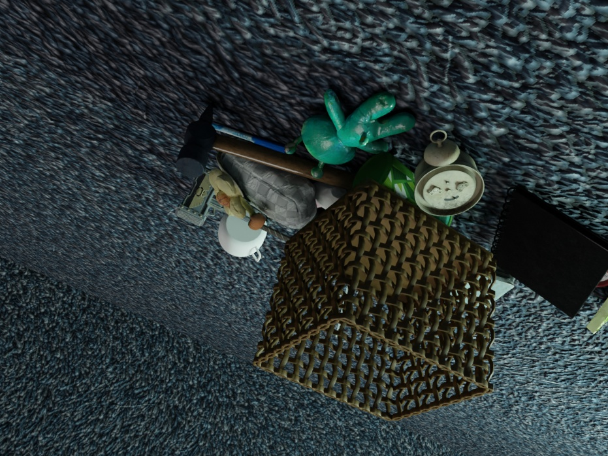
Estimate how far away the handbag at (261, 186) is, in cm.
97.5
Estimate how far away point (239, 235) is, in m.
1.174
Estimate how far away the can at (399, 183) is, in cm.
89.3
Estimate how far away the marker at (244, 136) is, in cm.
95.3
